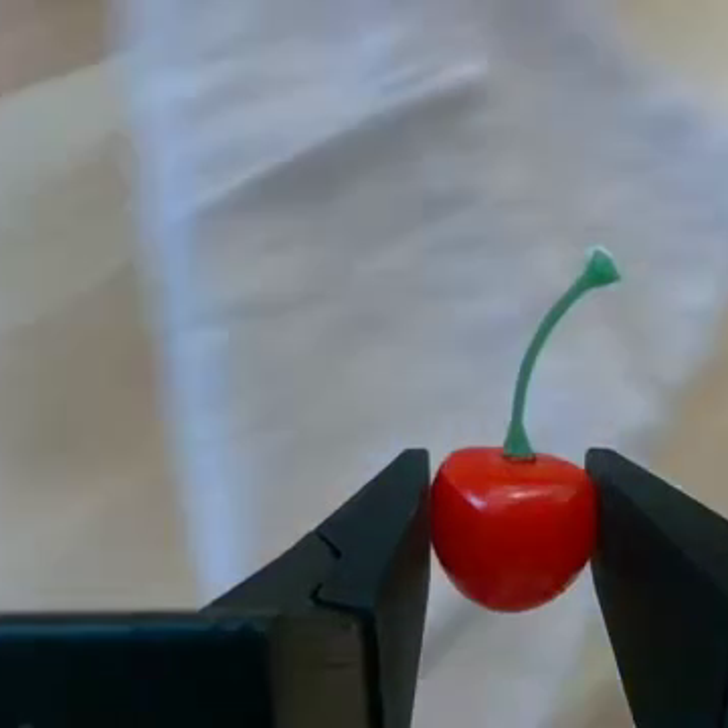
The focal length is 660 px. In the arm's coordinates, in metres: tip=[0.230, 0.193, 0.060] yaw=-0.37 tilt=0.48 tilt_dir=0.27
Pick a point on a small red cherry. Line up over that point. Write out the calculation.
Small red cherry: at (510, 530)
Where the gripper would land: (398, 428)
Error right in the picture ≈ -0.010 m (measured in the arm's xy plane; from this camera angle, the point appears right of the landing spot)
Error up in the picture ≈ -0.001 m
Picture right, in the arm's axes = (cos(yaw), sin(yaw)) = (cos(-0.37), sin(-0.37)) = (0.932, -0.362)
Picture up, in the arm's axes = (-sin(yaw), cos(yaw)) = (0.362, 0.932)
Move = error right × picture right + error up × picture up = -0.010 × (0.932, -0.362) + (-0.001) × (0.362, 0.932) = (-0.010, 0.003) m
Goal = tip + move = (0.230, 0.193) + (-0.010, 0.003) = (0.220, 0.196) m
Length of the move = √((-0.010)² + 0.003²) = 0.010 m
Lined up before moving (within 0.02 m)? 0.010 < 0.02, so yes
